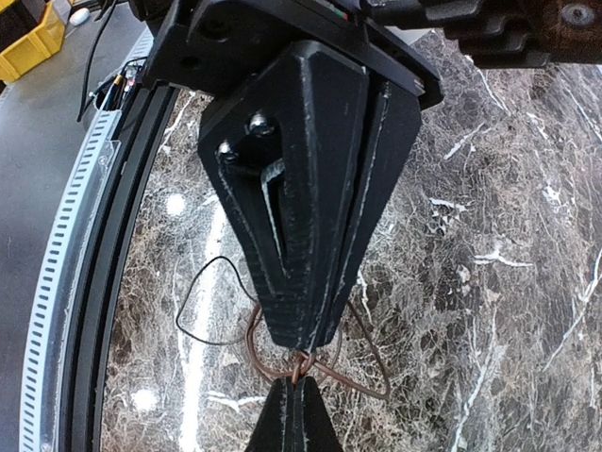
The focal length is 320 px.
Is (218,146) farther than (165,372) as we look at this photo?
No

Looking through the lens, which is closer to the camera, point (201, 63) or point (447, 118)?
point (201, 63)

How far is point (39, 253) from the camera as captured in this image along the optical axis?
301mm

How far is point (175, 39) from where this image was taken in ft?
0.236

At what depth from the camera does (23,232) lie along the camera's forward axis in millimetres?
313

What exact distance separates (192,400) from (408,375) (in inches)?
7.39

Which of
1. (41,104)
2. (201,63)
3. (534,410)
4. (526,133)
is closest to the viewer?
(201,63)

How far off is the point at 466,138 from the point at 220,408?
1.217 feet

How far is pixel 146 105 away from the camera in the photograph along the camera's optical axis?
0.374 m

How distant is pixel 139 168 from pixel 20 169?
0.781 ft

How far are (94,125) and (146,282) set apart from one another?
0.246 metres

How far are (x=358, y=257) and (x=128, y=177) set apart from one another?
329 millimetres

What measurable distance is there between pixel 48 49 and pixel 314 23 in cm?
70.2

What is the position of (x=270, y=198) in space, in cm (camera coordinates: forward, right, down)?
(10.8, -1.0, -0.9)

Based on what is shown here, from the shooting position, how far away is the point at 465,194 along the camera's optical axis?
0.300 metres

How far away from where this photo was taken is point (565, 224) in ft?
0.918

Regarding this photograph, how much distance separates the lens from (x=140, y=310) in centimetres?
27.6

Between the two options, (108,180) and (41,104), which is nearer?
(108,180)

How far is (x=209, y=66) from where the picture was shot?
83mm

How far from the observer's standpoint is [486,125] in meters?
0.331

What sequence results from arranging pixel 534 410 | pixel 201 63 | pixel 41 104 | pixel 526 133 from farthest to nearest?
pixel 41 104 → pixel 526 133 → pixel 534 410 → pixel 201 63

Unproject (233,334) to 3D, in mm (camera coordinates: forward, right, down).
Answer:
(265, -58, 94)

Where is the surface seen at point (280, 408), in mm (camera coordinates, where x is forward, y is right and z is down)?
(73, -5, 46)
